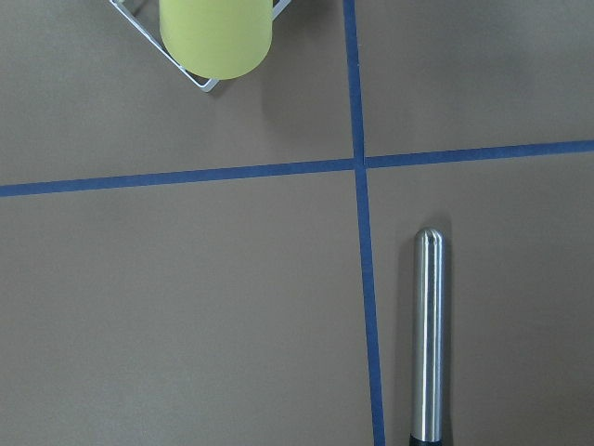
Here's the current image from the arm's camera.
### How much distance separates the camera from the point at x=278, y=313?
0.379 m

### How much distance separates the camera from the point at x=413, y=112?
0.370 m

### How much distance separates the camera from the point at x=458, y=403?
0.374 m

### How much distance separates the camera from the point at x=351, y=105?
0.372 m

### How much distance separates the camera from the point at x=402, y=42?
0.369 m

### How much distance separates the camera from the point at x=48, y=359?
0.389 m

